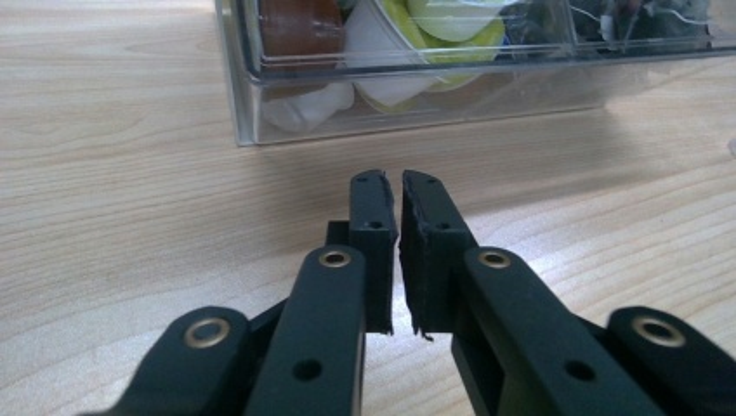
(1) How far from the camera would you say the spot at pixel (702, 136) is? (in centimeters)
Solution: about 27.4 centimeters
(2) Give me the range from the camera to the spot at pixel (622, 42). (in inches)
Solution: about 7.3 inches
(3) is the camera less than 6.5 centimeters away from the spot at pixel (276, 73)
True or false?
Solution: false
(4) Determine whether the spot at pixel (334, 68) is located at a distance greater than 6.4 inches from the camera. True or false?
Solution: false
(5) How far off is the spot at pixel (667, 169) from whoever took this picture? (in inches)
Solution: about 9.7 inches
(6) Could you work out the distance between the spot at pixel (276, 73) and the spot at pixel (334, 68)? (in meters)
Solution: about 0.021 meters
